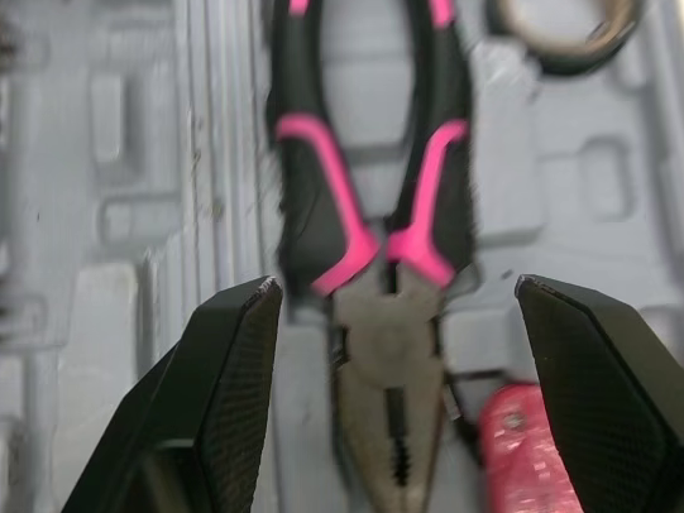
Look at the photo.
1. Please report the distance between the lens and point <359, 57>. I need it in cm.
around 14.2 centimeters
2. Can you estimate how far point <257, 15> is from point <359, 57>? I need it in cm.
around 3.0 centimeters
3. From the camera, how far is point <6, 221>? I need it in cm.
around 13.6 centimeters
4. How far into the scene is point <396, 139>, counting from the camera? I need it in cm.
around 13.9 centimeters
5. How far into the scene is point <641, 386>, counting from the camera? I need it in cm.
around 6.1 centimeters
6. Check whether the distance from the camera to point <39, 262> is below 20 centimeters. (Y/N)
Y
